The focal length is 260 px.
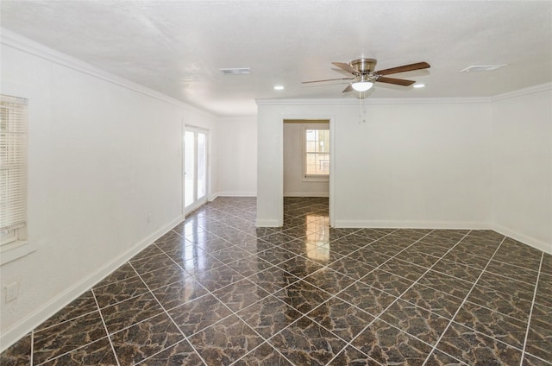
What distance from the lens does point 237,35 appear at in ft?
7.28

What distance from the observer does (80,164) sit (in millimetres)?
2777

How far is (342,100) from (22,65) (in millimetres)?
4407

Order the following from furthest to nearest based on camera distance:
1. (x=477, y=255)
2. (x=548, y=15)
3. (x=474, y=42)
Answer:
(x=477, y=255) > (x=474, y=42) > (x=548, y=15)

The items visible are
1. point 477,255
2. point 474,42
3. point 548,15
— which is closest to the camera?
point 548,15

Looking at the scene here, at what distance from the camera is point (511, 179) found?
455 cm

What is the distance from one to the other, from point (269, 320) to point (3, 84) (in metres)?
2.86

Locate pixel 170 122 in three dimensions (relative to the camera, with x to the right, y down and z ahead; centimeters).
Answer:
(-197, -113, 489)

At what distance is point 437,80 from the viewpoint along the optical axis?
368cm

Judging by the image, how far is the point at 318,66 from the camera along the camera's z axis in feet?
9.94

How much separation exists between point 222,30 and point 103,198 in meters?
2.38

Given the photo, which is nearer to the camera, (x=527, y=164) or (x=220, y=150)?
(x=527, y=164)

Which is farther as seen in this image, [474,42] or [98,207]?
[98,207]

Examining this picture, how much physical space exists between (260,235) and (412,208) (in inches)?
119

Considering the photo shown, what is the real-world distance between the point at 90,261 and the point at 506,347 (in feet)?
13.1

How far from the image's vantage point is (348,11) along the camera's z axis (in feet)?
6.09

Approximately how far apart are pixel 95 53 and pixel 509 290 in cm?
495

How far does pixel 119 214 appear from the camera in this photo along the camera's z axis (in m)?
3.45

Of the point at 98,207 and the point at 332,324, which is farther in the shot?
the point at 98,207

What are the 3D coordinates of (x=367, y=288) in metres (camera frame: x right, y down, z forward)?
(1.01, 1.16, 2.89)

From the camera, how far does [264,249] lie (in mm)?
4031

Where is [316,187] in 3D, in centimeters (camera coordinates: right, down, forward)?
(133, 15, 854)

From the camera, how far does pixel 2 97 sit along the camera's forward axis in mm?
2021
